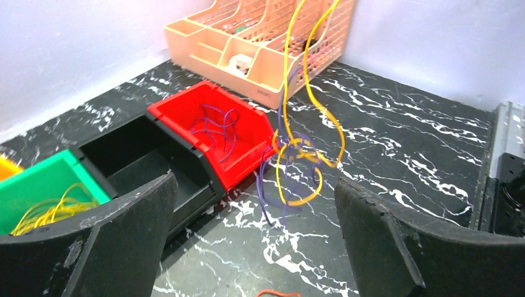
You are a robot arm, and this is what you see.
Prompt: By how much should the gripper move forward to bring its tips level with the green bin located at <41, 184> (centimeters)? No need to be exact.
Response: Around 10 cm to go.

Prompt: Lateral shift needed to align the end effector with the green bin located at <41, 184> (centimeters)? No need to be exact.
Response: It's 28 cm left.

